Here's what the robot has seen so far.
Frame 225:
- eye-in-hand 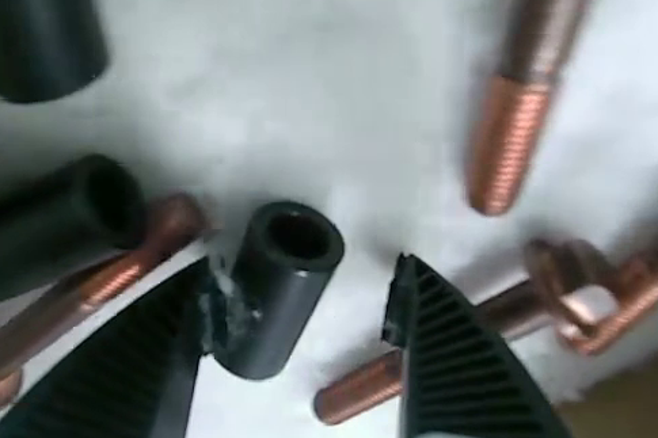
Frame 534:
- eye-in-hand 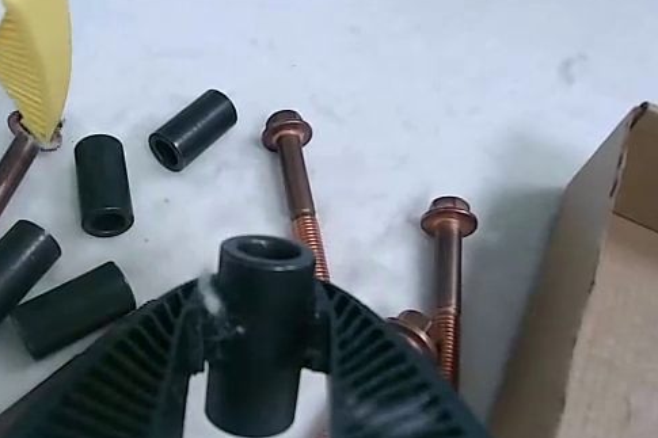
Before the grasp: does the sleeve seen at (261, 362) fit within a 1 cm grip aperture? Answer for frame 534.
no

